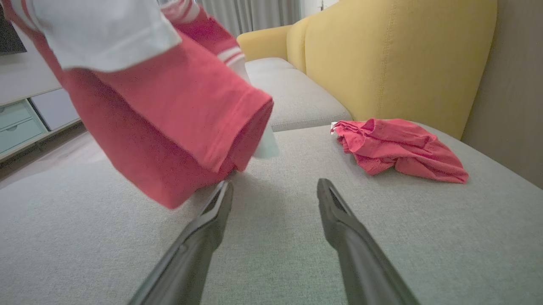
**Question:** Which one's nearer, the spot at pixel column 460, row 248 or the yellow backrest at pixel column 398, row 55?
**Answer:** The spot at pixel column 460, row 248

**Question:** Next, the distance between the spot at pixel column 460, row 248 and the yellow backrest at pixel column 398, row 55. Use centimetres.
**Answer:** 49.2 cm

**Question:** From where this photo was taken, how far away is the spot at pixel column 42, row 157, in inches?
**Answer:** 69.2 in

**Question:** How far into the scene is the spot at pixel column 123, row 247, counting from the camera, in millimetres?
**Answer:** 242 mm

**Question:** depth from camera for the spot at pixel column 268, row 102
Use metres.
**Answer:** 0.175 m

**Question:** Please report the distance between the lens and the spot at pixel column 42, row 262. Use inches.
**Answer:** 9.4 in

